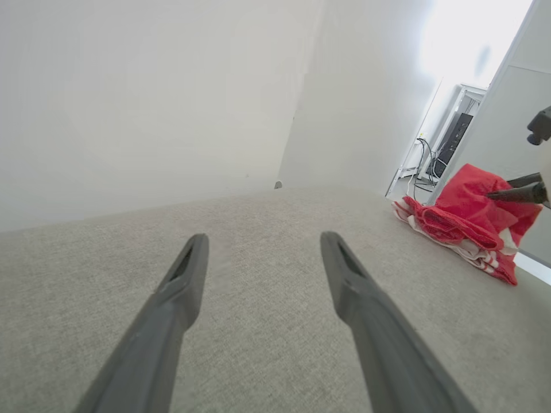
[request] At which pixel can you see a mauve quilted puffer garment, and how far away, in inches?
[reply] not in this picture
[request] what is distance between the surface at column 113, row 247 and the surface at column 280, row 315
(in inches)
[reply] 6 in
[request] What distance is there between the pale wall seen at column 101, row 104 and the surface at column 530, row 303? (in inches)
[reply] 23 in
